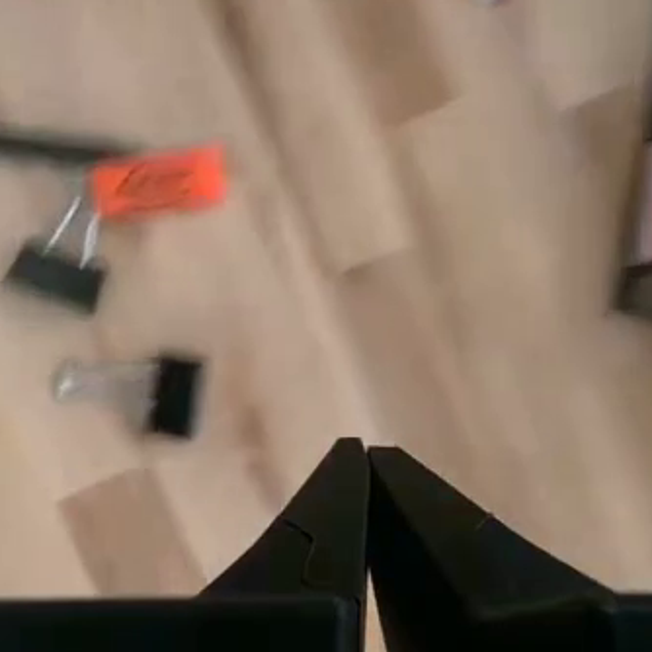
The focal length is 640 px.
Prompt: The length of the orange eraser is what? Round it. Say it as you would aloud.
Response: Two inches.

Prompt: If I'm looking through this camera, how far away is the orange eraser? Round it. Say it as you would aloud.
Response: Ten inches.

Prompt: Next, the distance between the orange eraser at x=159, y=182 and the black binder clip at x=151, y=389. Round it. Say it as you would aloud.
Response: Three inches.

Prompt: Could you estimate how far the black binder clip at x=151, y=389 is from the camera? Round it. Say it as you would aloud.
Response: Ten inches.

